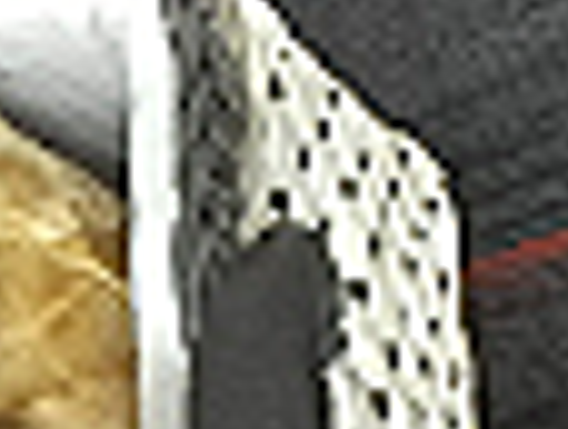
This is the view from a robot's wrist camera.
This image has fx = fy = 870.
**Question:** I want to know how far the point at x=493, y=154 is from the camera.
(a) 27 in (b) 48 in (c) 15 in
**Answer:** (c)

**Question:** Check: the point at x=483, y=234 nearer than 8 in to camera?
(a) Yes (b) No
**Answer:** (b)

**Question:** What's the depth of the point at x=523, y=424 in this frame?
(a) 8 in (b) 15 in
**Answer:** (b)

